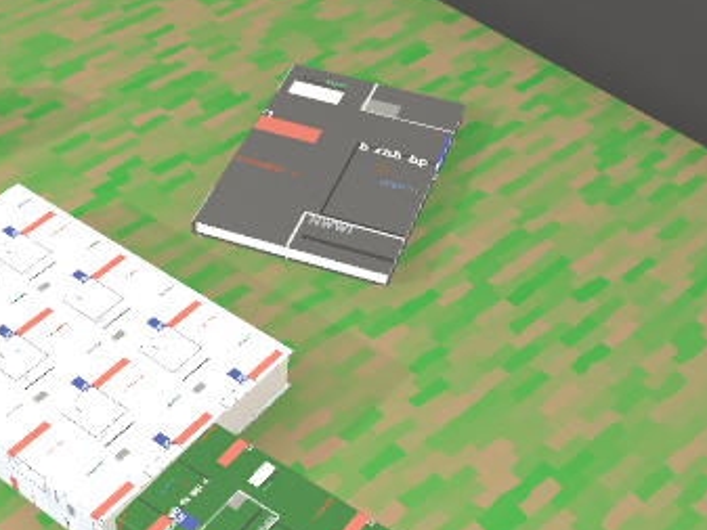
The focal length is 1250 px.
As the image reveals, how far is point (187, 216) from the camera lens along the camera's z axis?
84.8 cm

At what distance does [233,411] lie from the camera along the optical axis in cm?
69.8

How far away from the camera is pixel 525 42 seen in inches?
40.54

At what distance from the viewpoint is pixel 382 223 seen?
0.841m

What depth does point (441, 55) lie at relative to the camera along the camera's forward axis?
3.331ft

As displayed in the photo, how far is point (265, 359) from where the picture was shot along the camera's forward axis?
71.5 centimetres

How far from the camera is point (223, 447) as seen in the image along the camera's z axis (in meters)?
0.503

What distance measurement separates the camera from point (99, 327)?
2.368 feet

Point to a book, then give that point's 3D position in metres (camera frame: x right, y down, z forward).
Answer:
[332, 174], at (-0.015, -0.063, 0.874)
